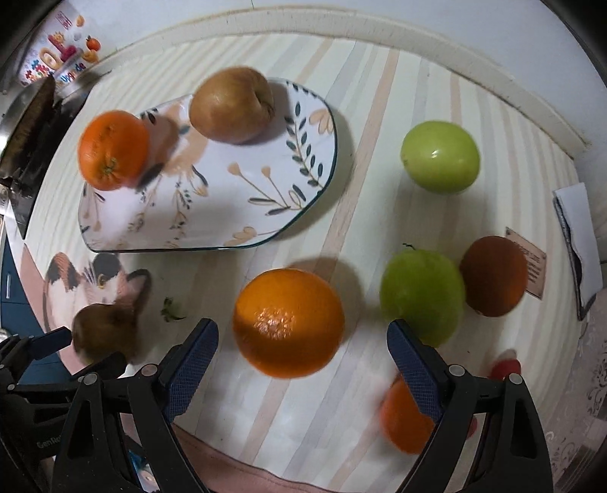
Scanning the image from right to left, is the orange-coloured fruit @ (123, 153) passed before the apple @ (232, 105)? Format: JSON
Answer: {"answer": "no"}
After a pan to centre the orange-coloured fruit @ (123, 153) that stops halfway, on which side of centre does the orange-coloured fruit @ (123, 153) remain, left or right? Format: JSON
Answer: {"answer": "left"}
If the image were rotated 180 degrees, which side of the green fruit @ (439, 154) would the orange @ (287, 327) be on, right or left? Format: JSON
Answer: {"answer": "right"}
From the camera's view, which side of the apple faces away from the green fruit @ (439, 154), left or right, so a sideways reach there won't hit the green fruit @ (439, 154)? Format: JSON
Answer: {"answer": "left"}
